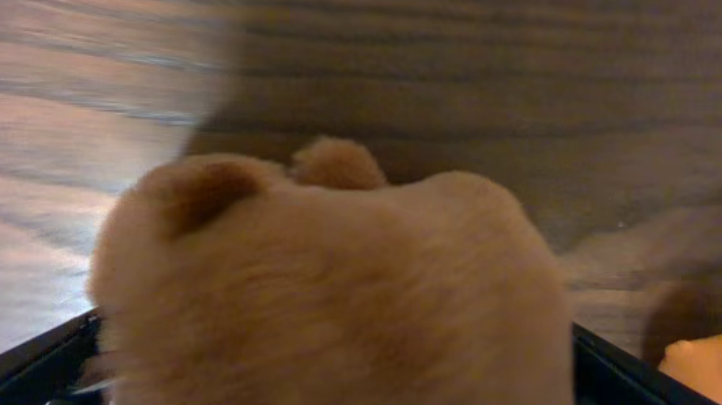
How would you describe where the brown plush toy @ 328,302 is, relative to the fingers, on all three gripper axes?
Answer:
0.0 cm to the right, 2.1 cm up and 1.0 cm back.
